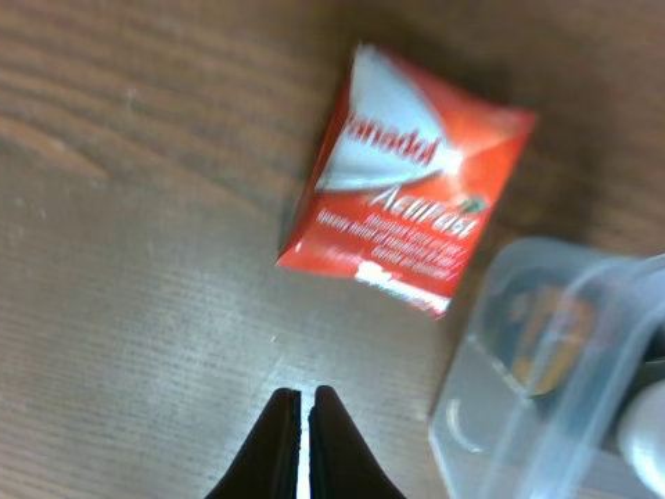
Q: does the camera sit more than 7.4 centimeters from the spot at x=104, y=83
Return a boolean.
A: true
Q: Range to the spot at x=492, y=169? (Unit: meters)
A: Around 0.168 meters.
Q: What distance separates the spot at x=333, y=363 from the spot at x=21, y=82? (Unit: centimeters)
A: 18.7 centimeters or so.
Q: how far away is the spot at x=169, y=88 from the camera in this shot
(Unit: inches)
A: Depth: 7.3 inches.
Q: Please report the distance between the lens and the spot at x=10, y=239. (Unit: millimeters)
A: Looks like 194 millimeters.
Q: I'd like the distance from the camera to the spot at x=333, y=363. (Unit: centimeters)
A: 21.5 centimeters from the camera.
